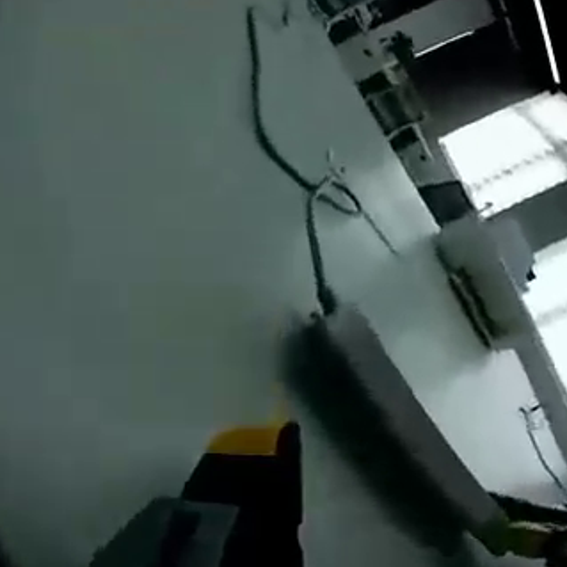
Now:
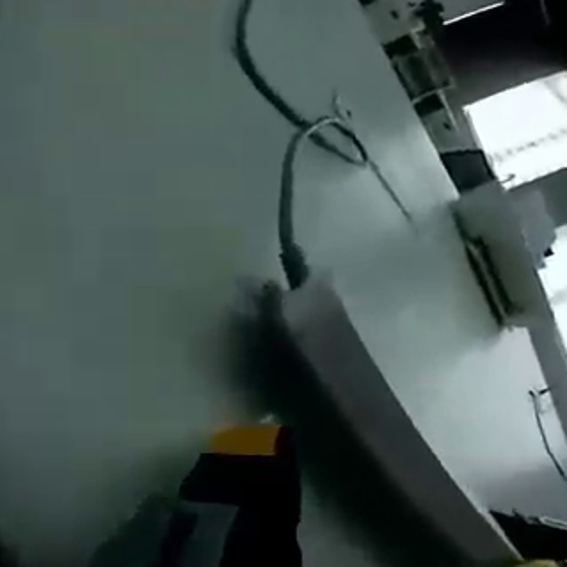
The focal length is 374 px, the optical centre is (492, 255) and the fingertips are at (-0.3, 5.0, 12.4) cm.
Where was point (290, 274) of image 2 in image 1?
[325, 304]
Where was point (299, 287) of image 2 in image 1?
[333, 314]
